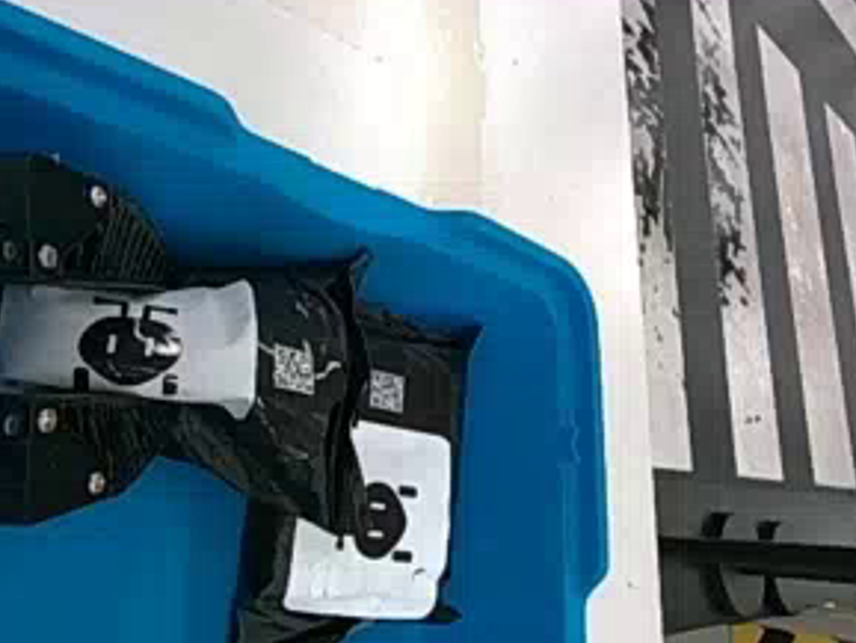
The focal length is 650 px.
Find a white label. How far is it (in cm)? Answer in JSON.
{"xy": [368, 579], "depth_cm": 21.2}
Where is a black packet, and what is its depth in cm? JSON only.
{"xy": [285, 638], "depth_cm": 20.8}
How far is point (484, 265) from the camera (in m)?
0.231
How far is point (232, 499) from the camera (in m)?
0.208
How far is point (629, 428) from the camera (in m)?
0.355
